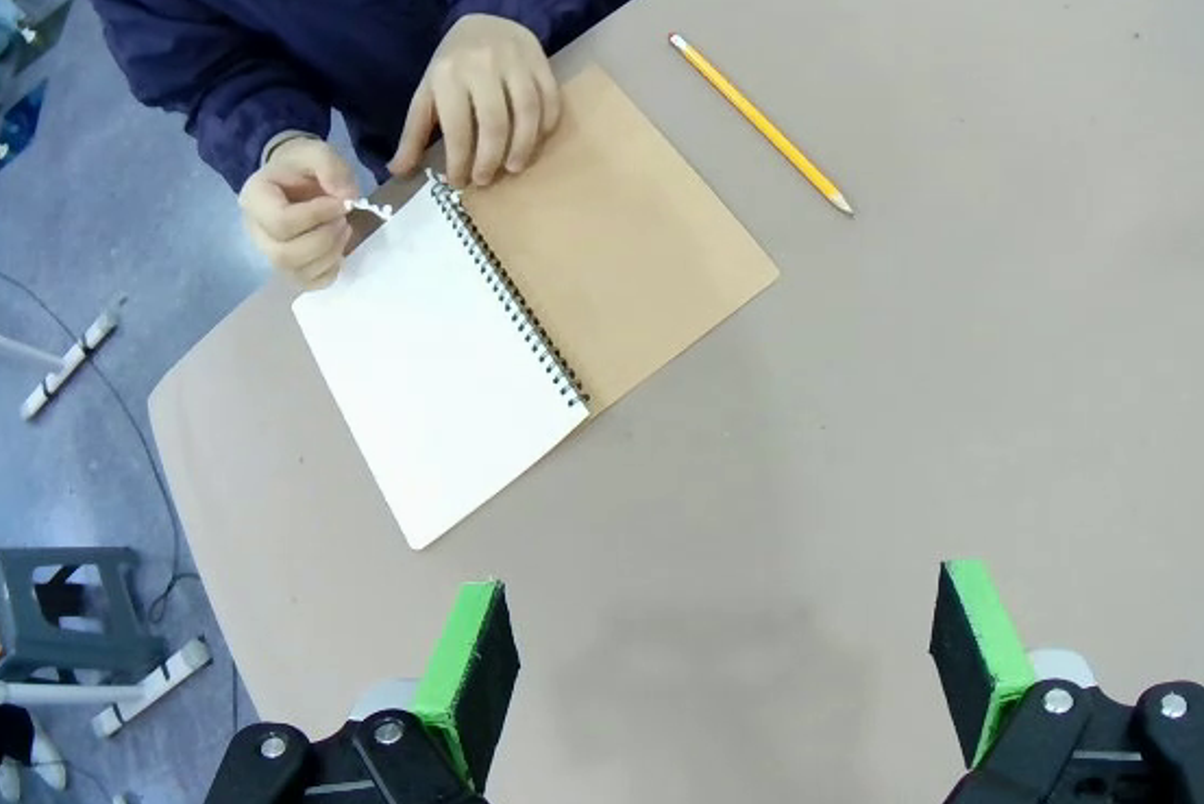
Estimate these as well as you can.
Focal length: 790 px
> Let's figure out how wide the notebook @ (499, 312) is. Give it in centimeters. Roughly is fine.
28 cm
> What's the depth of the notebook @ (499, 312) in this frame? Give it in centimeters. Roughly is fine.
49 cm
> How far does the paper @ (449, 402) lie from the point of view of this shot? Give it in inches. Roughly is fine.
19 in
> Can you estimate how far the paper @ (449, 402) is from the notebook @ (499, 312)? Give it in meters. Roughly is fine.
0.06 m
